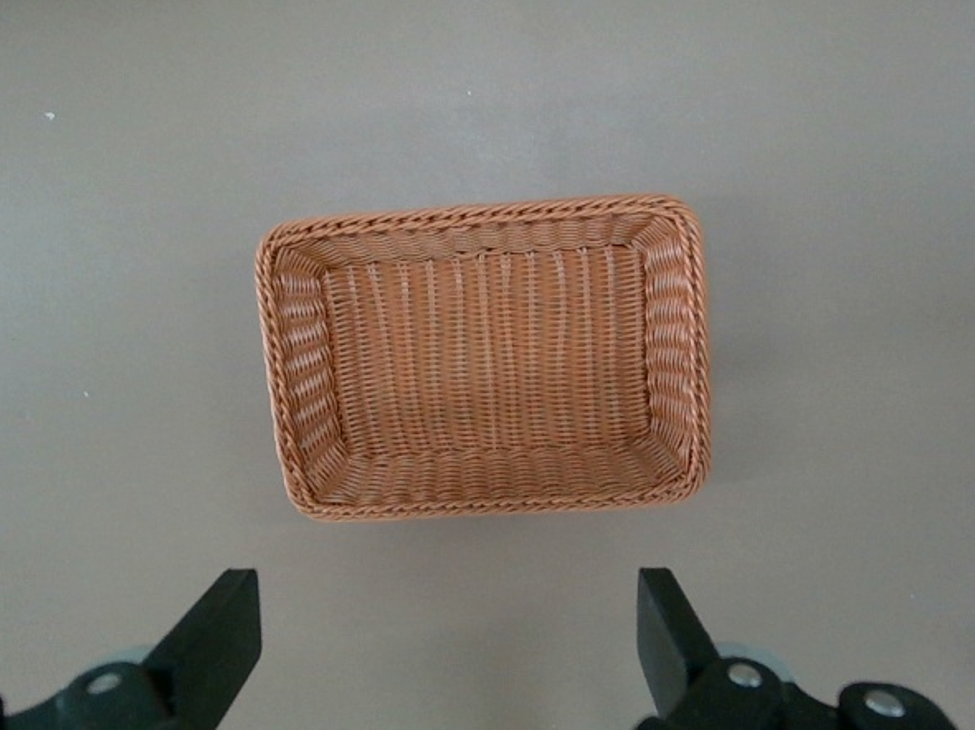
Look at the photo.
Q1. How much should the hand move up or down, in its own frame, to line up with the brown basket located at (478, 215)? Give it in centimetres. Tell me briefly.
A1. It's 12.8cm up.

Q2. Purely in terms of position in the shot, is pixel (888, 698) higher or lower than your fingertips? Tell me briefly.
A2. In the shot, pixel (888, 698) appears lower than the fingertips.

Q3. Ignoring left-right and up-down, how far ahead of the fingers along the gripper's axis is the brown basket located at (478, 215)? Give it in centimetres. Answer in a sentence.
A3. The approach-axis offset between the TCP and the brown basket located at (478, 215) is 33.5cm.

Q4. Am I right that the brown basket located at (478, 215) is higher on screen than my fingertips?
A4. Yes.

